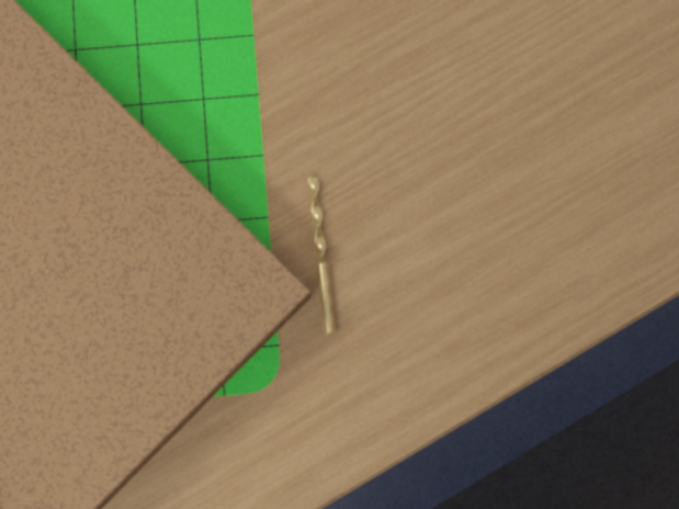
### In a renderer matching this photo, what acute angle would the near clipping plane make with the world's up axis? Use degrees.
81

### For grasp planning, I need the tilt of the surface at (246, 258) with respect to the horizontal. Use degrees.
0

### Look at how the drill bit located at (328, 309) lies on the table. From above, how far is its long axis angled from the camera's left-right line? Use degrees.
84

